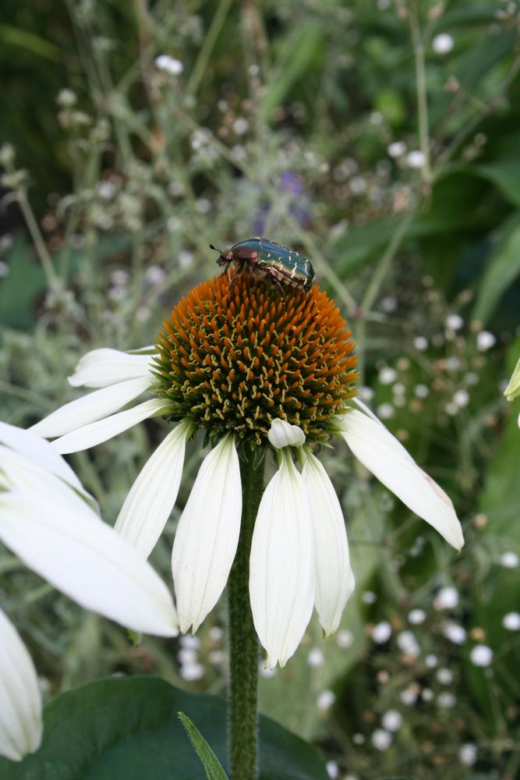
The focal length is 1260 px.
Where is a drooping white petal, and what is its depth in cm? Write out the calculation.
Pixel: (282, 564)
Edge pixels: (281, 665), (287, 453)
Size in the image = √((287 − 281)² + (665 − 453)²) = 212 px
True size ≈ 3.8 cm
Depth = focal length × true size ÷ size in the image = 1260 × 3.8 ÷ 212 = 22.6 cm
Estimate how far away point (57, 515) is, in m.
0.20
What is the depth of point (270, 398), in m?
0.25
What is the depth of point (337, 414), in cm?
26.1
